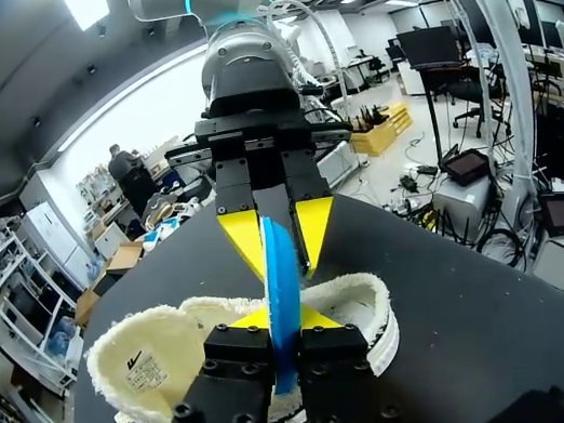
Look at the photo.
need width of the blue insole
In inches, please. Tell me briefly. Width-wise, the blue insole comes in at 0.5 inches.
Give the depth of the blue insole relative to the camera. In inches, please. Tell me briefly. Measured from the camera, the blue insole is 3.3 inches away.
